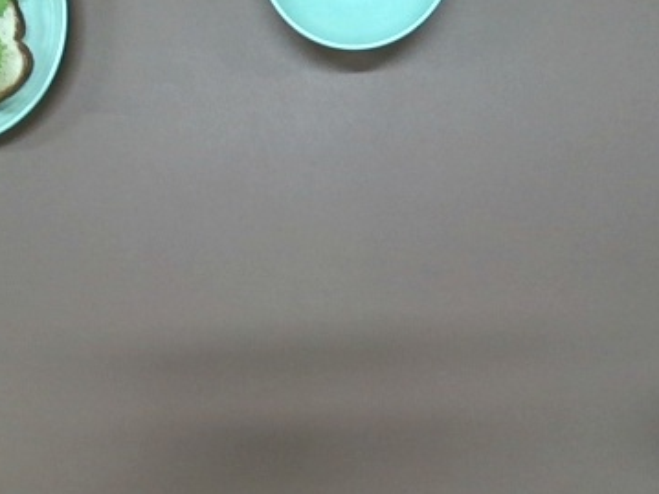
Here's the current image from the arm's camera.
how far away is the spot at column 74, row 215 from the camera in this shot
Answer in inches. 22.2 in.
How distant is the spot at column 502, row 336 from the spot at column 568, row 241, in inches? 3.6 in.
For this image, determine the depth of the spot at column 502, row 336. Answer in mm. 576 mm.
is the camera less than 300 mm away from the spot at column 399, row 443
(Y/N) N.
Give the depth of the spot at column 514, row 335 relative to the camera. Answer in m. 0.576 m.
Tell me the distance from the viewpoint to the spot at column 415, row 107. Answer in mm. 560 mm.
